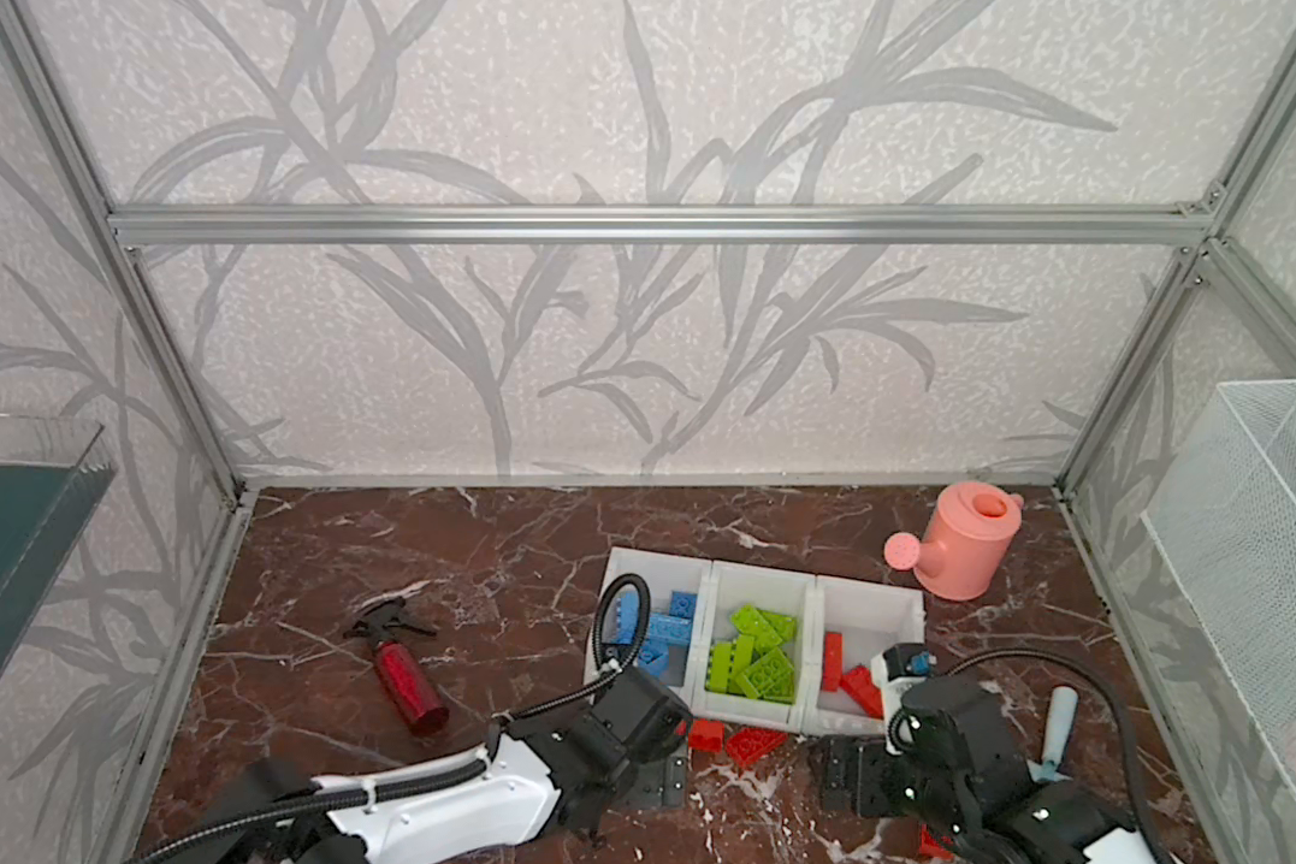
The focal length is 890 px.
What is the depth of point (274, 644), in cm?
106.9
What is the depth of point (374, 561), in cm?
114.8
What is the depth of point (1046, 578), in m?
1.128
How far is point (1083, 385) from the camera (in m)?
1.161
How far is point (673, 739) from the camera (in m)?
0.830
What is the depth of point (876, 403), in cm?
118.6
